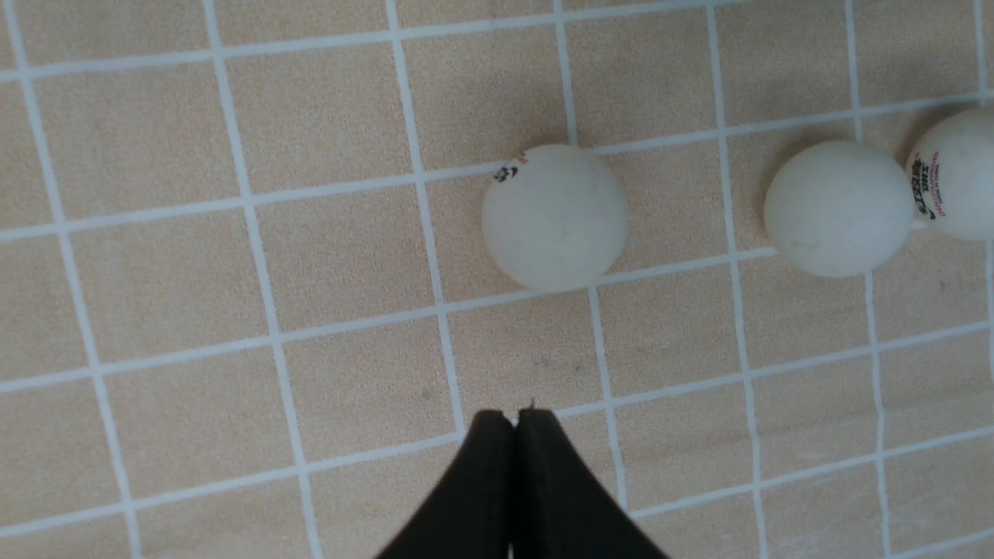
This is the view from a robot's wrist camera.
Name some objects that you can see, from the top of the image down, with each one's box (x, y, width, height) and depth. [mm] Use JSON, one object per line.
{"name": "white ping pong ball", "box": [905, 109, 89, 132], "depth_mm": 205}
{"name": "white ping pong ball", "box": [763, 141, 152, 137], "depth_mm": 191}
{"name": "white ping pong ball", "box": [482, 144, 148, 149], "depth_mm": 172}

